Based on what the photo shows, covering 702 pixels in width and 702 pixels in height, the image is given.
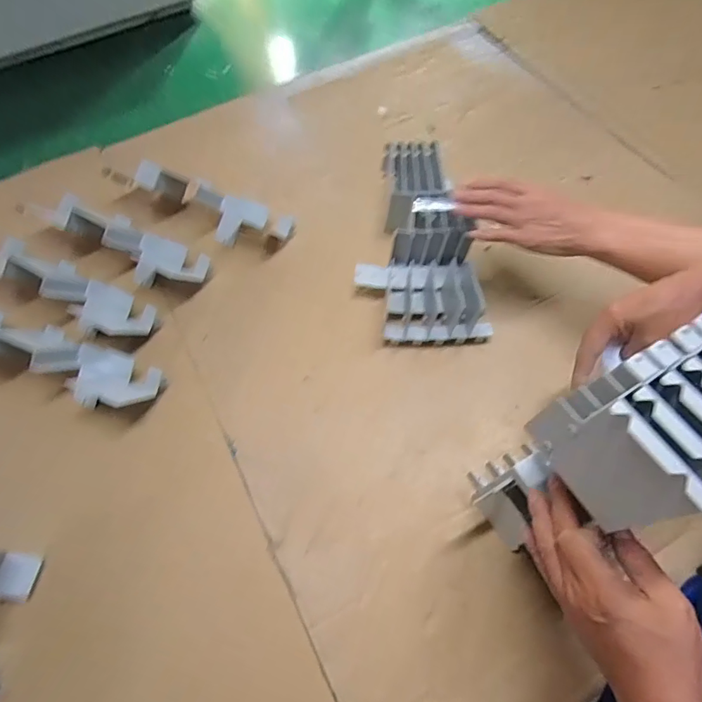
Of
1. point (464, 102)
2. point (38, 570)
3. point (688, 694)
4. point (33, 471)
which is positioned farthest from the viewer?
point (464, 102)

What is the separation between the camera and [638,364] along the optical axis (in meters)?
0.277

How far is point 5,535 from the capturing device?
55.1cm

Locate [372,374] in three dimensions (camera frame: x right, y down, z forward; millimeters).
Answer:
(31, 33, 624)

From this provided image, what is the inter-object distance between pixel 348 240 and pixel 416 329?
237 millimetres

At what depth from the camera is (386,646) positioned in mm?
480

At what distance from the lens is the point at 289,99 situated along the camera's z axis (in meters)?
0.904

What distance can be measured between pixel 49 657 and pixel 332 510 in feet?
1.139

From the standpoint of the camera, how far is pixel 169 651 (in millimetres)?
509

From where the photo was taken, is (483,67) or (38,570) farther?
(483,67)

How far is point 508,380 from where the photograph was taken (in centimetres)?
62.1

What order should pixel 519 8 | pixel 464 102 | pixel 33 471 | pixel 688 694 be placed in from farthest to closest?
pixel 519 8 > pixel 464 102 > pixel 33 471 > pixel 688 694

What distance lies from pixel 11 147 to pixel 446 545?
8.508 ft

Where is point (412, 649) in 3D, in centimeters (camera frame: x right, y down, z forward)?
(6.6, 32.0, 47.9)

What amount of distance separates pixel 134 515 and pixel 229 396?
19.1 centimetres

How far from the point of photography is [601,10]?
3.426ft

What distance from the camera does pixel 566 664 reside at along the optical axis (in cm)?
45.8

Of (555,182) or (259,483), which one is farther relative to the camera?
(555,182)

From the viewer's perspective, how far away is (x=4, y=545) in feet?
1.783

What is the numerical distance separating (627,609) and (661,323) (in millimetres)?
256

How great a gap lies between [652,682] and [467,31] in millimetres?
1193

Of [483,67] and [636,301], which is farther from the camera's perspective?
[483,67]

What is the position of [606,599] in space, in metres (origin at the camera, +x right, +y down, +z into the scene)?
(0.177, 0.172, 0.310)
